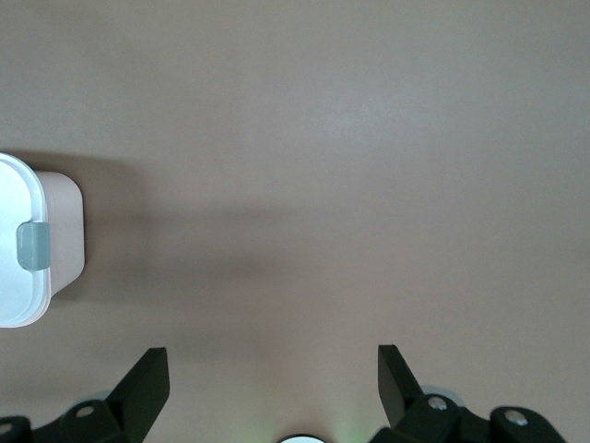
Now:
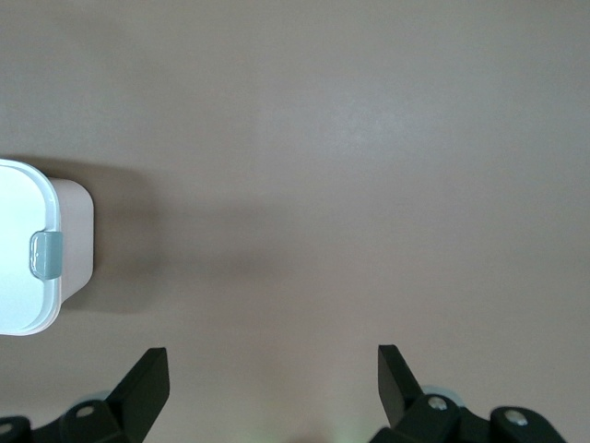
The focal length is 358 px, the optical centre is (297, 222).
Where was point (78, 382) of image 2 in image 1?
[72, 376]
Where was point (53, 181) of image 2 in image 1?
[38, 173]
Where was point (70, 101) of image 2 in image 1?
[56, 93]
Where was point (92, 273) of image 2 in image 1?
[84, 266]
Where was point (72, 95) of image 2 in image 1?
[57, 87]
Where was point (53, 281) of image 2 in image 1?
[42, 273]
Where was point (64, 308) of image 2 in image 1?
[55, 301]
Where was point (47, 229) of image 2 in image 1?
[33, 220]
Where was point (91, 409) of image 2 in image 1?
on the gripper
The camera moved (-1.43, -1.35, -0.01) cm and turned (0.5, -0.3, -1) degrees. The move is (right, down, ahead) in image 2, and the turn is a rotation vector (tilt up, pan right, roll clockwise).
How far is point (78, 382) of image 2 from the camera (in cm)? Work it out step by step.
Match in image 1: (72, 376)
Lens distortion: small
Corrected for the turn = (72, 376) rotated by (-0.5, 0.3, 1) degrees = (71, 375)
Disparity in x = 71 - 78 = -7 px, too small to triangulate
Depth: about 68.1 cm
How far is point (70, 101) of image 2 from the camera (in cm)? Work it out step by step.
Match in image 1: (56, 93)
Lens distortion: small
Corrected for the turn = (56, 93) rotated by (-0.5, 0.3, 1) degrees = (62, 93)
Disparity in x = 62 - 70 = -8 px, too small to triangulate
Depth: about 59.0 cm
